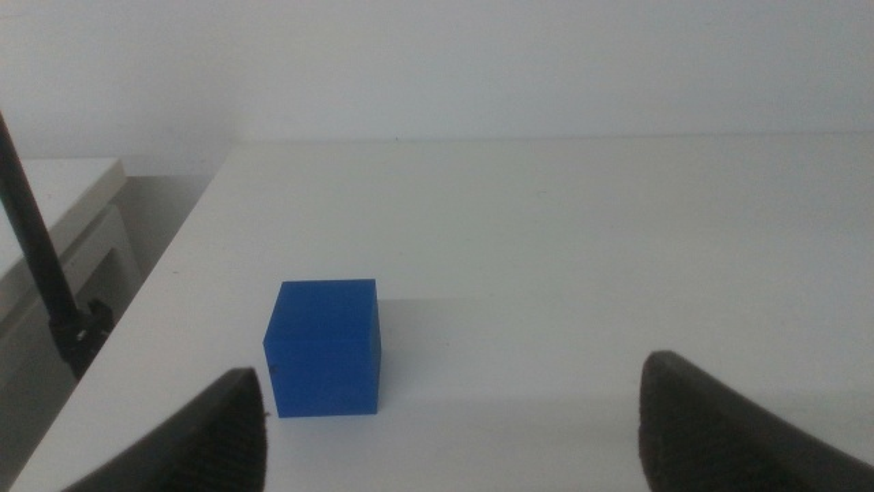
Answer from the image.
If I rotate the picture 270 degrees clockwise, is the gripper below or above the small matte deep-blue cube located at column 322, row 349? Above
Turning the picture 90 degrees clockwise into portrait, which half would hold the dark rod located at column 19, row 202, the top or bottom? Top
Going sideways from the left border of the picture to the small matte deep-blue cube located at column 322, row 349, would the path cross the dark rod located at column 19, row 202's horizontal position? Yes
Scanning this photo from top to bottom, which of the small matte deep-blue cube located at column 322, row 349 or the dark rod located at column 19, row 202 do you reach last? The small matte deep-blue cube
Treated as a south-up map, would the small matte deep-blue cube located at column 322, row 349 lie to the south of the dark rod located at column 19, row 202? No
